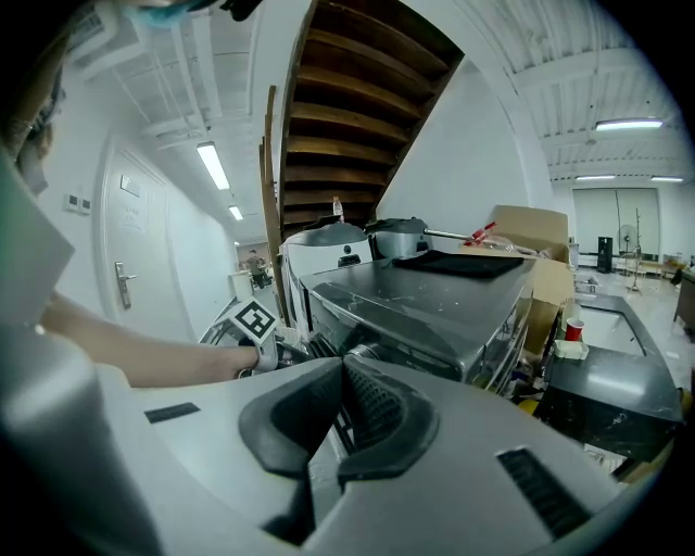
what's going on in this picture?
a wide fisheye view from a gripper shows a cluttered indoor workspace with dark and grey equipment, a cardboard box and stairs overhead, while someone's arm reaches in from the left.
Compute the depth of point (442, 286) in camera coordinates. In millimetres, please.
264
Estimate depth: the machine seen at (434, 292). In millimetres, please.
242
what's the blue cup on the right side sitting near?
the cup is actually red, and it's by a small whitish container
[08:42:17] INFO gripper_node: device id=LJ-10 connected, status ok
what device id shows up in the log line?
the device id in the log is LJ-10.
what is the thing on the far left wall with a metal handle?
a white door
